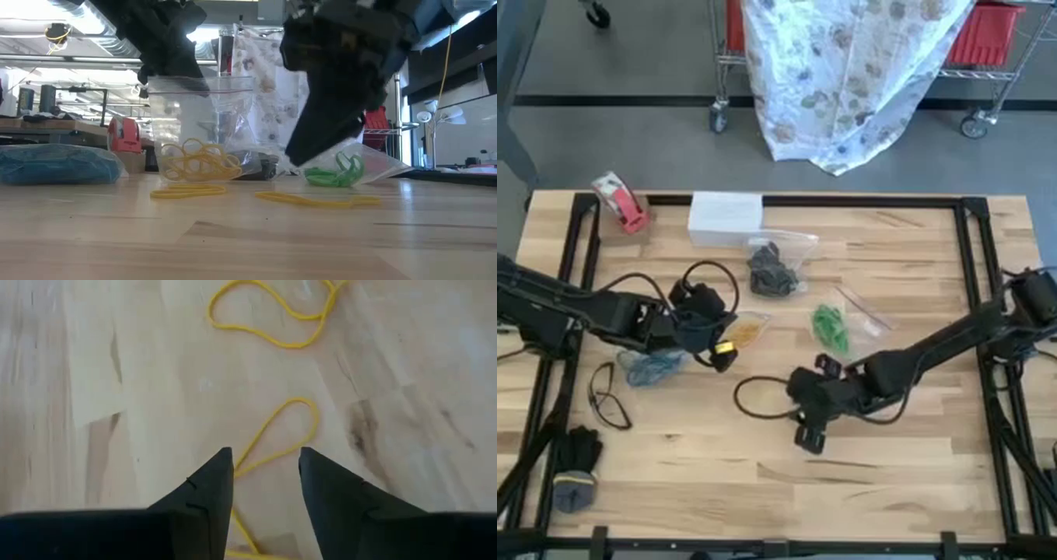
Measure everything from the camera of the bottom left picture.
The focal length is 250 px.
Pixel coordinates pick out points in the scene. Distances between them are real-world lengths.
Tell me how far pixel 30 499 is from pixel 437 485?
0.818 ft

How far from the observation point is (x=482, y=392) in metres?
0.13

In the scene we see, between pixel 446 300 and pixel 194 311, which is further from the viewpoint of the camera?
pixel 194 311

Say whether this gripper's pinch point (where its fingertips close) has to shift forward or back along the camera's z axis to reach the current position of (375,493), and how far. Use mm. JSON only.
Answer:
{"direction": "back", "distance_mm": 41}

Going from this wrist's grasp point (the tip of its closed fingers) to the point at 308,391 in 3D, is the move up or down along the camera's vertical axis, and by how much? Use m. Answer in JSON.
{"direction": "up", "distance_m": 0.035}

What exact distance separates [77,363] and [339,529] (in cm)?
21.2

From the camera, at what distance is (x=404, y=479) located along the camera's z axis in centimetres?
12.7

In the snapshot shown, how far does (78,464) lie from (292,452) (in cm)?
14.4

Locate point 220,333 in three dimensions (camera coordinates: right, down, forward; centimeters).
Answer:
(-1.8, -5.7, 17.1)

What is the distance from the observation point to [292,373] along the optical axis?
0.15 metres

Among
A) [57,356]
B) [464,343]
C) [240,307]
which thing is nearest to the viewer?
[464,343]

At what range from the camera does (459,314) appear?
139 mm

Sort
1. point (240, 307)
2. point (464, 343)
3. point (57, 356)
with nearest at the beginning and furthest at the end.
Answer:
point (464, 343) < point (240, 307) < point (57, 356)

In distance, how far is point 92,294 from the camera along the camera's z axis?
208mm

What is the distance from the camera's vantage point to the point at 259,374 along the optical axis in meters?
0.16

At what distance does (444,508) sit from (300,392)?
9.0cm

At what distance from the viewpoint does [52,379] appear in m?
0.20

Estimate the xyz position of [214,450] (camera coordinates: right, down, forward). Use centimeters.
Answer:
(-2.0, 1.8, 15.2)

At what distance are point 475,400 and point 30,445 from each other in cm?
28.4

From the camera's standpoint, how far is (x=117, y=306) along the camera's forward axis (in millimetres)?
198

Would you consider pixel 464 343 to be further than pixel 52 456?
No

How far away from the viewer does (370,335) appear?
0.15m

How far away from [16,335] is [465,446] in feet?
1.09

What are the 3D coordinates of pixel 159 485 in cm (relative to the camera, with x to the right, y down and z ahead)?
(-5.4, 4.1, 15.5)

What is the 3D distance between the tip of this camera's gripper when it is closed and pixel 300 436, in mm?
40

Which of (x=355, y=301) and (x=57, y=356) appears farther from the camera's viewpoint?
(x=57, y=356)

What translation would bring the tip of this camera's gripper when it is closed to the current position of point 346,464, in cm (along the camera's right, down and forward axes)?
(4.2, 0.6, 2.5)
